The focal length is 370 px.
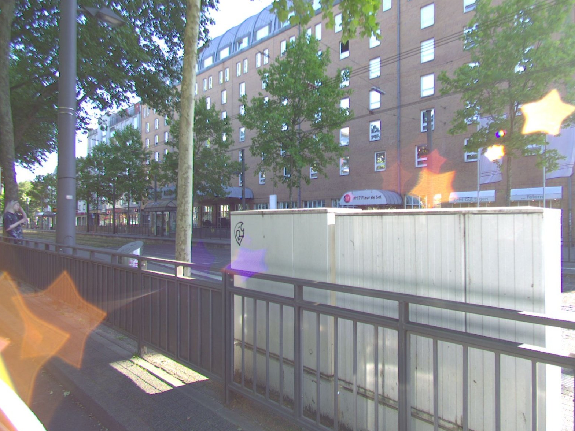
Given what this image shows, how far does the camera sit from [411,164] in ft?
98.6

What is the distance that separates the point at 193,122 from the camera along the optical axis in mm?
4294

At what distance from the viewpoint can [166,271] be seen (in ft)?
33.9

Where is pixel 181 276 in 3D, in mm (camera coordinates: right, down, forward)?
(-2774, 1552, 9680)

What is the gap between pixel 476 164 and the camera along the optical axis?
26.5m

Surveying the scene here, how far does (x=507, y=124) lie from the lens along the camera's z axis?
1249cm

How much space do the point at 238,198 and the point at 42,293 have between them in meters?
19.1

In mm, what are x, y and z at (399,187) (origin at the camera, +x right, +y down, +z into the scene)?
(9424, -2269, 30613)

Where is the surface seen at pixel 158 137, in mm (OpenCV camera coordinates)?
(-21585, -12664, 61567)

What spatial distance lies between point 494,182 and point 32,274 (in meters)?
22.3

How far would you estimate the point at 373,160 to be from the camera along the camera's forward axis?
32.6 metres

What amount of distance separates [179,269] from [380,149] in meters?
25.1

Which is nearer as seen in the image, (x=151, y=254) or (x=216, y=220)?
(x=151, y=254)

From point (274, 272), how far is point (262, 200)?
104 feet

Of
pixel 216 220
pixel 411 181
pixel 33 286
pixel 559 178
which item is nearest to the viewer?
pixel 33 286

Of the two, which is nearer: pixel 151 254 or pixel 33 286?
pixel 33 286

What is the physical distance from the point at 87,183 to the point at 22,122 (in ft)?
114

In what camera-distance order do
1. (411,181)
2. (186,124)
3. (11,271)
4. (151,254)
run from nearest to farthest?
(186,124)
(11,271)
(151,254)
(411,181)

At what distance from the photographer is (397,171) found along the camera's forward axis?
30907mm

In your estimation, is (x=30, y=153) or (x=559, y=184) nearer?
(x=559, y=184)

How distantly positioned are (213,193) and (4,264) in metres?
22.7

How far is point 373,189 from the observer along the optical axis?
32601 mm

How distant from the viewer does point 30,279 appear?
22.6 feet
